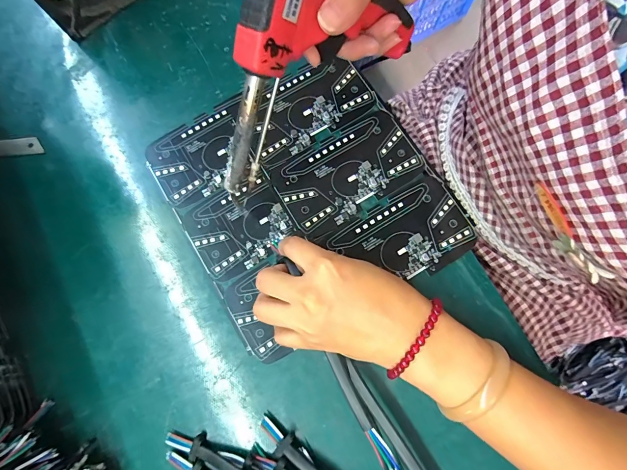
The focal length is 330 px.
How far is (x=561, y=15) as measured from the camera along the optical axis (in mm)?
183

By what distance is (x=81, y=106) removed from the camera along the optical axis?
32.8 cm

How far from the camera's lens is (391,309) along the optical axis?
215mm

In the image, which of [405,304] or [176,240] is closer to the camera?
[405,304]

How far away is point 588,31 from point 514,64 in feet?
0.144

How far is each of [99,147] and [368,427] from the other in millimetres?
346

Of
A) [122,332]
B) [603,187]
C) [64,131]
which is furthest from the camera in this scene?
[64,131]

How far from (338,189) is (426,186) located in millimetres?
79

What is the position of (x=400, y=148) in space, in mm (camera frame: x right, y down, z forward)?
(81, -81, 309)

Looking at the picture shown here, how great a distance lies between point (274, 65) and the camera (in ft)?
0.676

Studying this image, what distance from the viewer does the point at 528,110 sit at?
0.211 metres

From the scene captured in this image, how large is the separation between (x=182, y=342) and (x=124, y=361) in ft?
0.164

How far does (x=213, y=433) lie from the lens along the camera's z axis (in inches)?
10.48

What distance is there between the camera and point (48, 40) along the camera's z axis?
34.5cm

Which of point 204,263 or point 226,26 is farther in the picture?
point 226,26

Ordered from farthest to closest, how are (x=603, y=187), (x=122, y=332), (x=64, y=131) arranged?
(x=64, y=131)
(x=122, y=332)
(x=603, y=187)

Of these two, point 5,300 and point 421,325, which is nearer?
point 421,325

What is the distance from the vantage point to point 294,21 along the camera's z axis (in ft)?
0.655

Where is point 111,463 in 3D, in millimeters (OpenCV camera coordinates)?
(-162, 184, 265)

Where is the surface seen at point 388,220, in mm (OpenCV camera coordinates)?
(67, -13, 294)

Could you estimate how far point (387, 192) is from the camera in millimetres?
300

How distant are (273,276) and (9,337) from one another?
9.65 inches

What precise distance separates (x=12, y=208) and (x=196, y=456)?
0.280 metres
